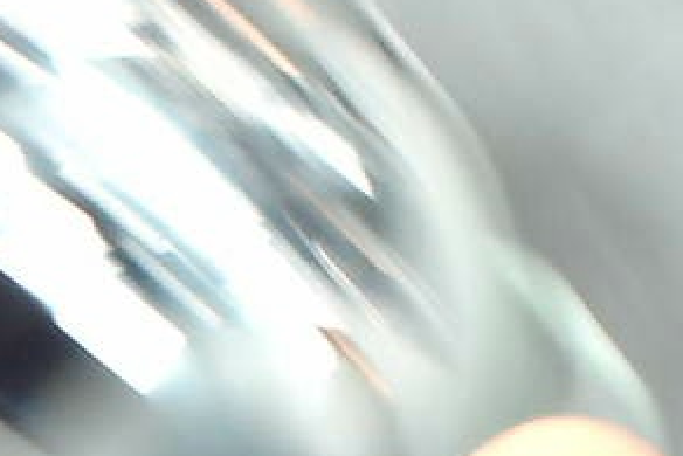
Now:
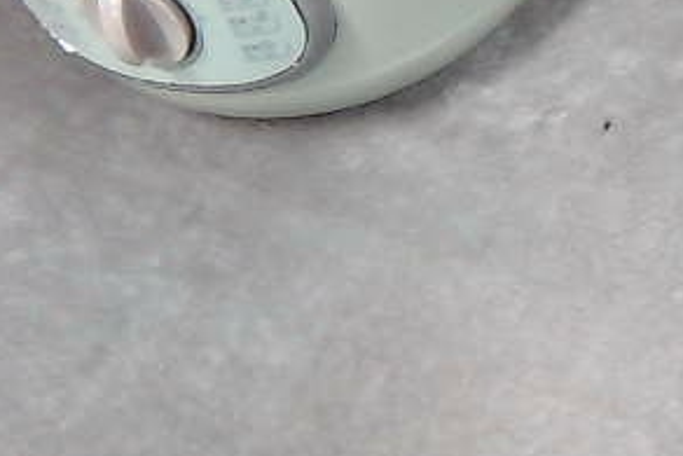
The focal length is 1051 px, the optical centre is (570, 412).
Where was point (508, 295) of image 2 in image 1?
out of view
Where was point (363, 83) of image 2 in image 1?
out of view
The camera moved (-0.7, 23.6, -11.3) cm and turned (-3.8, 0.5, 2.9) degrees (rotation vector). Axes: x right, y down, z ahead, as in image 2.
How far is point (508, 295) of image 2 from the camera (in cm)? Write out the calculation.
In image 1: out of view, so can't triangulate
Estimated depth ≈ 40.1 cm
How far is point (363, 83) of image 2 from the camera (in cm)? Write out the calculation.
In image 1: out of view, so can't triangulate
Estimated depth ≈ 40.5 cm
